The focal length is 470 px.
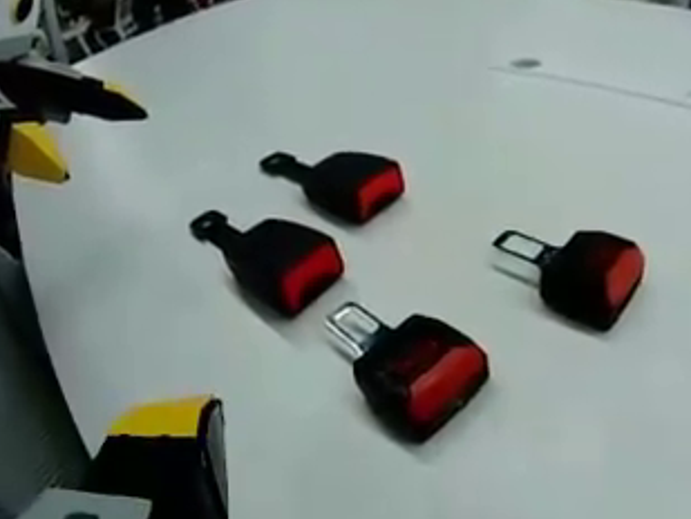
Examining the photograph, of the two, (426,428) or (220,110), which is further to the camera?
(220,110)

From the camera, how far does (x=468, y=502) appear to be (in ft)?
0.589

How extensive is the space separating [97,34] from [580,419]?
15.987 feet

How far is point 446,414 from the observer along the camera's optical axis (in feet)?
0.687

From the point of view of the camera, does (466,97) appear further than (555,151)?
Yes

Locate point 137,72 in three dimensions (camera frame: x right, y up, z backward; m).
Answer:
(-0.532, 0.420, -1.013)

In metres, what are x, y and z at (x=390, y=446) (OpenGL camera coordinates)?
(0.017, -0.088, -0.211)

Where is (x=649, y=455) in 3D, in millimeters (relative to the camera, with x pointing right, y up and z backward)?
(129, -94, -169)

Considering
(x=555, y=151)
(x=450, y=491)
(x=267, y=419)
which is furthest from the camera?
(x=555, y=151)

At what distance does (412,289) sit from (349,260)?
0.055 meters

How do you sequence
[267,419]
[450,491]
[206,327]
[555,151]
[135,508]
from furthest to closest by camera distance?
[555,151], [206,327], [267,419], [450,491], [135,508]

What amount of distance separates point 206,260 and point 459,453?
24.1 centimetres

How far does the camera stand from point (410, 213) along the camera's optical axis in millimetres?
359

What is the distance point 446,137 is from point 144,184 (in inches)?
13.37

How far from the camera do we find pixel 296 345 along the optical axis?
0.900ft

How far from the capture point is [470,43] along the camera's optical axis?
2.413ft

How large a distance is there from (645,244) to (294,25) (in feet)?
3.254

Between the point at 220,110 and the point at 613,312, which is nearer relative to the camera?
the point at 613,312

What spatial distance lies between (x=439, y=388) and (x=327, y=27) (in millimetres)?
938

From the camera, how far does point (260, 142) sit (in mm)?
527

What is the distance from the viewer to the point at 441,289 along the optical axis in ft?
0.942

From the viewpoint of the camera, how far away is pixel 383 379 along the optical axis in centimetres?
21.2

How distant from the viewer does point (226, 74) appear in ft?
2.612
